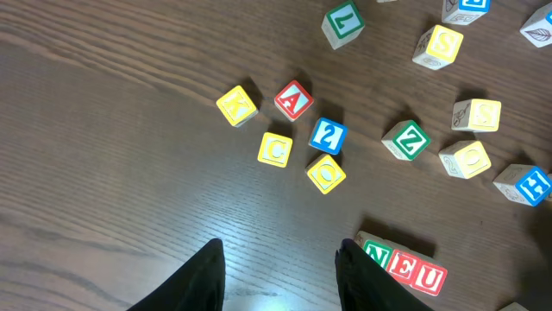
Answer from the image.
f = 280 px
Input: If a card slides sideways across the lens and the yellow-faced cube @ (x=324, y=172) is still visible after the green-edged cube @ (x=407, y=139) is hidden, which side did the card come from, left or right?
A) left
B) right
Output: B
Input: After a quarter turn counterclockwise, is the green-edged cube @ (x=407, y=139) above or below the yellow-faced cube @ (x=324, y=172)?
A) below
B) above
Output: B
